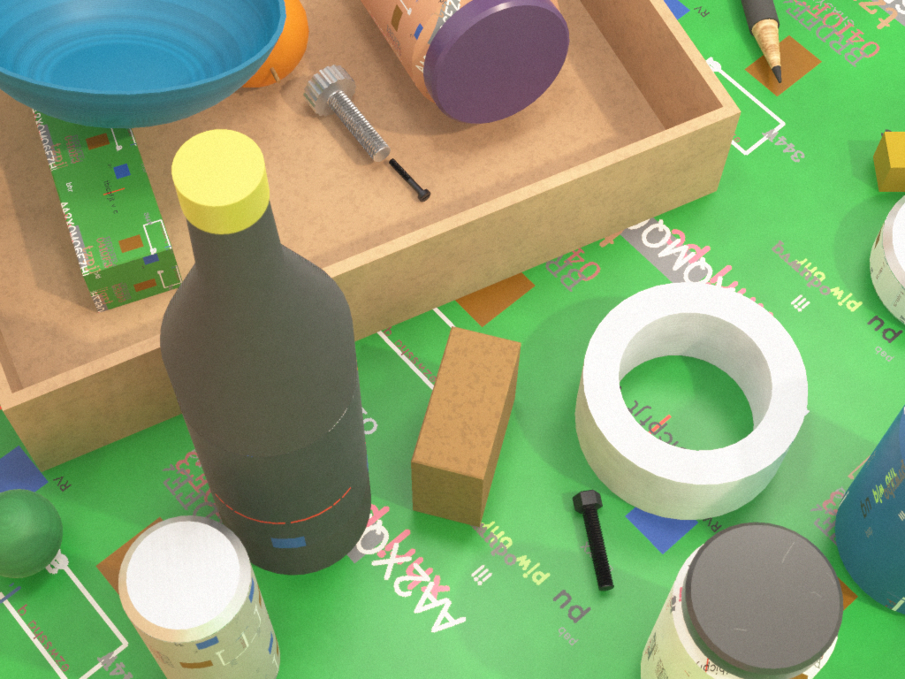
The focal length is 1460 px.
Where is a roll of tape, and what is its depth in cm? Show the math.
Location: (718, 342)
Edge pixels: (634, 506), (739, 295)
Size in pixels = √((739 − 634)² + (506 − 295)²) = 236 px
True size ≈ 12.0 cm
Distance = focal length × true size / size in pixels = 1460 × 12.0 / 236 = 74.2 cm
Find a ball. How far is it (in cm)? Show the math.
Location: (27, 533)
Edge pixels: (31, 491), (31, 575)
Size in pixels = 575 − 491 = 84 px
True size ≈ 4.0 cm
Distance = focal length × true size / size in pixels = 1460 × 4.0 / 84 = 69.5 cm
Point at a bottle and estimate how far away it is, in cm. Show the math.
Location: (264, 369)
Edge pixels: (171, 384), (351, 318)
Size in pixels = √((351 − 171)² + (384 − 318)²) = 192 px
True size ≈ 7.4 cm
Distance = focal length × true size / size in pixels = 1460 × 7.4 / 192 = 56.3 cm
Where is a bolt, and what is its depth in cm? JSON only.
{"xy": [411, 181], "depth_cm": 82.3}
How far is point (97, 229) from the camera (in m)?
0.764
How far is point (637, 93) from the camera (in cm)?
86.0
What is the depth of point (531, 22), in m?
0.770
